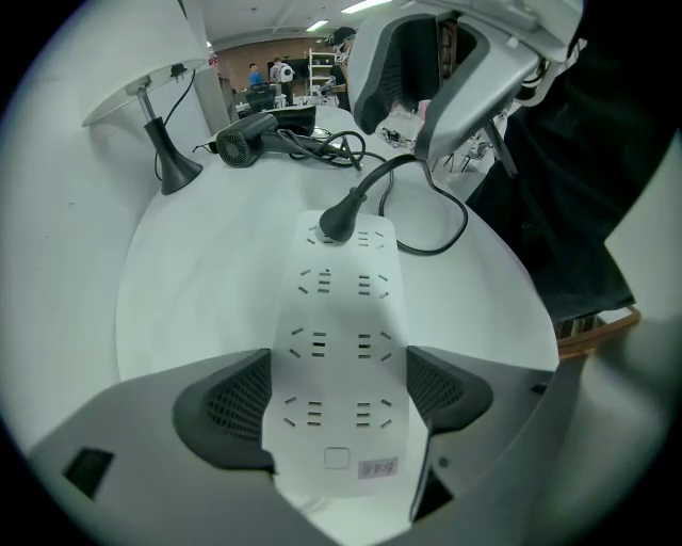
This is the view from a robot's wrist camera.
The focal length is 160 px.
- how far away is the black plug near (339, 223) from the camera in this shot
I need it in inches. Roughly is fine. Answer in a sentence.
- The black plug near (339, 223) sits about 5 inches away.
- How far off is the surface at (404, 238) from the black plug near (339, 223), in inches? Roughly is fine. Tell me briefly.
- Best guess: 4 inches.
- Tell me: the surface at (292, 176) or the white power strip near (342, 309), which is nearer the camera? Answer in a sentence.
- It looks like the white power strip near (342, 309) is nearer.
- The surface at (275, 198) — depth, in inches? Roughly is fine. Answer in a sentence.
- That's 7 inches.
- Depth-wise, the surface at (394, 327) or the surface at (287, 381): which comes first? Answer in a sentence.
- The surface at (287, 381) is the nearer one.
- How much is the distance from the white power strip near (342, 309) to the surface at (287, 381), in inches? Roughly is fine. Answer in a sentence.
- That's roughly 2 inches.
- between the surface at (366, 320) and the surface at (272, 311) which is further from camera
Answer in a sentence.
- That's the surface at (272, 311).
